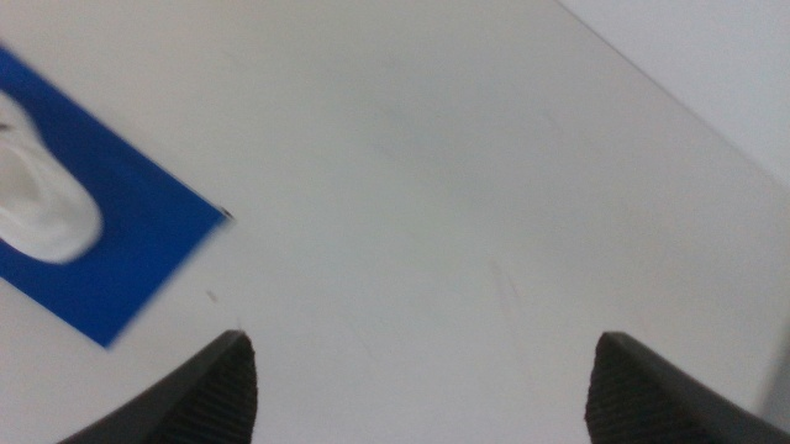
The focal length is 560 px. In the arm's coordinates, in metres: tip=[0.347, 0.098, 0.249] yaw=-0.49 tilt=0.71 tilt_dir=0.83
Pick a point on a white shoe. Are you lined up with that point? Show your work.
White shoe: at (51, 216)
Going straight down, the gripper lands at: (323, 398)
Gap right in the image ≈ -0.159 m
Gap up in the image ≈ 0.094 m
Image right, in the arm's axes = (cos(yaw), sin(yaw)) = (cos(-0.49), sin(-0.49)) = (0.882, -0.471)
Image up, in the arm's axes = (-sin(yaw), cos(yaw)) = (0.471, 0.882)
Move = gap right × image right + gap up × image up = -0.159 × (0.882, -0.471) + 0.094 × (0.471, 0.882) = (-0.096, 0.158) m
Goal = tip + move = (0.347, 0.098) + (-0.096, 0.158) = (0.251, 0.256) m
Distance to move = √((-0.096)² + 0.158²) = 0.185 m
Lined up (within 0.02 m)? 0.185 ≥ 0.02, so no
